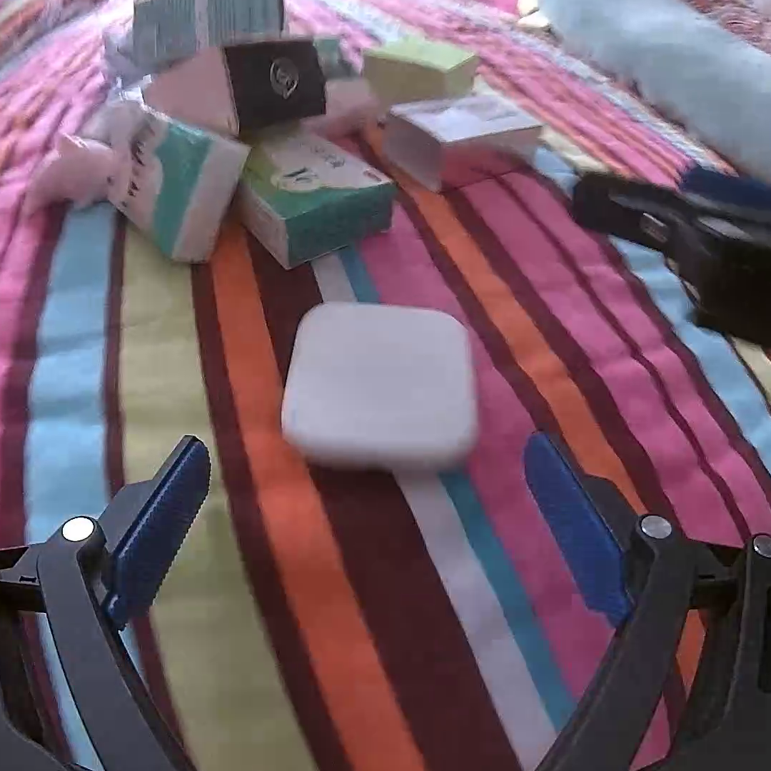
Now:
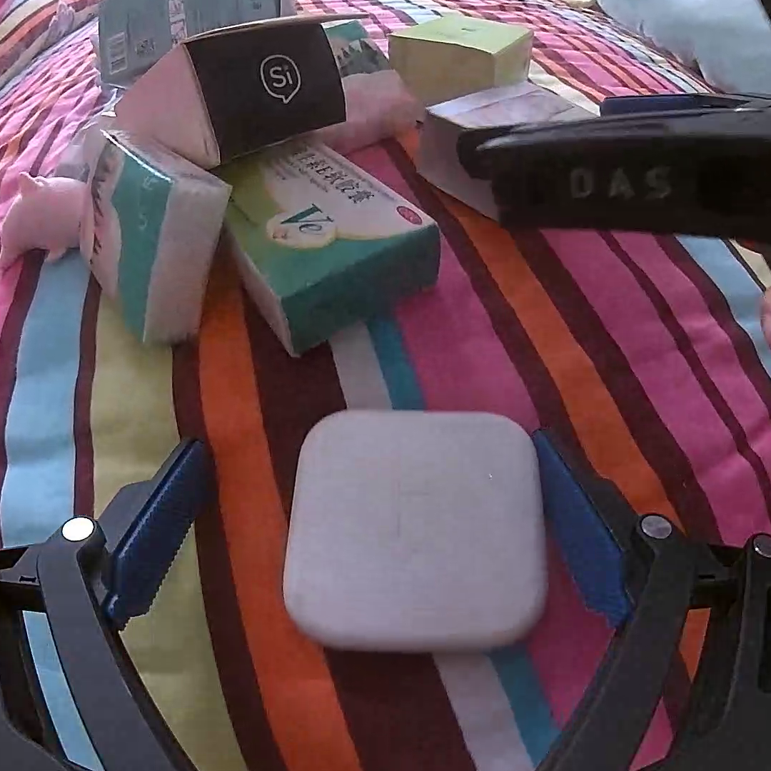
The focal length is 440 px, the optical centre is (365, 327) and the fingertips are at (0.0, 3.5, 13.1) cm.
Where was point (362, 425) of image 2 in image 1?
[342, 312]
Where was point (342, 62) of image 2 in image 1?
[325, 70]
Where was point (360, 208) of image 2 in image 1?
[338, 170]
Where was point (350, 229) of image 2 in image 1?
[331, 182]
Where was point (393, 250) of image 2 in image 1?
[361, 196]
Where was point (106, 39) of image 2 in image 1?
[138, 36]
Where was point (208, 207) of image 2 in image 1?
[234, 160]
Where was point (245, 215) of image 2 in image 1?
[253, 172]
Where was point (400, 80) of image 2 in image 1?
[369, 86]
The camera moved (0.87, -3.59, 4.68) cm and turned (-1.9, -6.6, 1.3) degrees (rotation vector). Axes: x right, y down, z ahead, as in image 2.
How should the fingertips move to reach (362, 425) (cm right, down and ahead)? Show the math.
Match in image 1: (342, 312)
Lens distortion: small
Without the rotation = (342, 312) rotated by (1.9, 6.6, -1.3) degrees = (392, 297)
Shift in y = 297 - 425 = -128 px
Pixels from centre = 297 - 327 = -30 px
Depth = (focal length × move down - pixels from centre × move ahead) / shift = (440 × (-3.59) - (-30) × 4.68) / (-128) = (-1579.6 - (-140.4)) / (-128) = -1439.2 / (-128) = 11.2 cm
Right of the camera = (x - centre x) × depth / focal length = (362 - 365) × 11.2 / 440 = -0.1 cm
Down from the camera = (y - centre y) × depth / focal length = (425 - 327) × 11.2 / 440 = 2.5 cm
Offset = (right, down, depth) - fingertips = (-0.1, 2.5, 11.2) - (0.0, 3.5, 13.1) = (-0.1, -1.0, -1.9) cm
Is that point where the fingertips would close? maybe
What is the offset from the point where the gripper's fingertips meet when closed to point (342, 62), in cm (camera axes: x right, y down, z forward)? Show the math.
Match in image 1: (325, 70)
Lens distortion: too large to triangulate
Depth ≈ 18.1 cm
Right of the camera ≈ -1.1 cm
Down from the camera ≈ -12.6 cm
Offset = (right, down, depth) - fingertips = (-1.1, -12.6, 18.1) - (0.0, 3.5, 13.1) = (-1.1, -16.1, 5.0) cm
Is that point where the fingertips would close? no
